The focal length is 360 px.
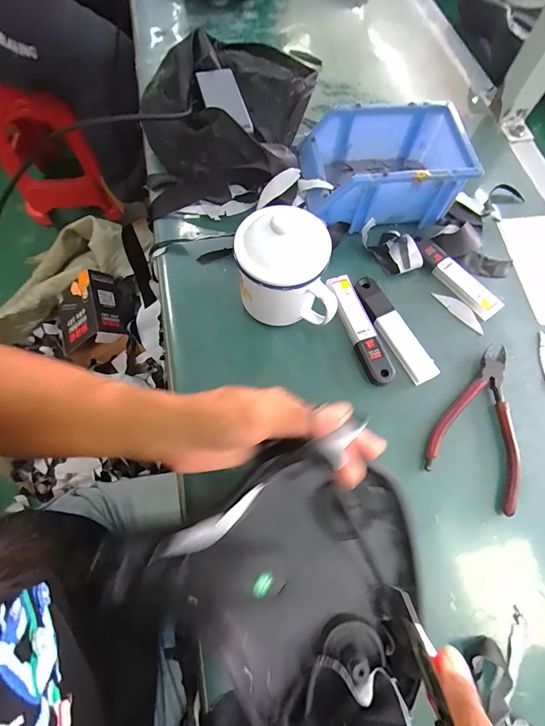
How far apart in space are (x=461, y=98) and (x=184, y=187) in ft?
1.890

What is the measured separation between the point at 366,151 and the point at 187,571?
1.665 ft

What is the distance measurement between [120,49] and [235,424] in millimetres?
1119

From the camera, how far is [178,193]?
1.371ft

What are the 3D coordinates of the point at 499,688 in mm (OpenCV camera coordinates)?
(169, 242, 264)

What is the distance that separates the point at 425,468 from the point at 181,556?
221mm

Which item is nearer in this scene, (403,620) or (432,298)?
(403,620)

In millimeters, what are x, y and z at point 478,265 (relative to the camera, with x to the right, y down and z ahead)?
(246, -116, 423)

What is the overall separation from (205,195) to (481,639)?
0.504 metres

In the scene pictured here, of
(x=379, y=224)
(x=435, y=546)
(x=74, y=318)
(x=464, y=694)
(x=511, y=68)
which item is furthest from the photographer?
(x=74, y=318)

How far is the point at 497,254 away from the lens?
1.421 ft

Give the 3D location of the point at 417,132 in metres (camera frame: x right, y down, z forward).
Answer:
(0.184, -0.292, 0.449)

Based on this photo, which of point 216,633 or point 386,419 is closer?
point 216,633

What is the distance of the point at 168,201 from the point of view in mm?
424

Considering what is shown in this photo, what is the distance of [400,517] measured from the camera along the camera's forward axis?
27.5 cm

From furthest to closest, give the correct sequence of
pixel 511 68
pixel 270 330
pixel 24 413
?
pixel 511 68
pixel 270 330
pixel 24 413

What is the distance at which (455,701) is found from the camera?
19.1 centimetres

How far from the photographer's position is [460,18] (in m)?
0.683

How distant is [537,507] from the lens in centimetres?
31.9

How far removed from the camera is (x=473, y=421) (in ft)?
1.118

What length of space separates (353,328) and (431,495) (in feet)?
0.569

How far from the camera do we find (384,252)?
418 millimetres

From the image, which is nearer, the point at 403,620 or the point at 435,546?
the point at 403,620
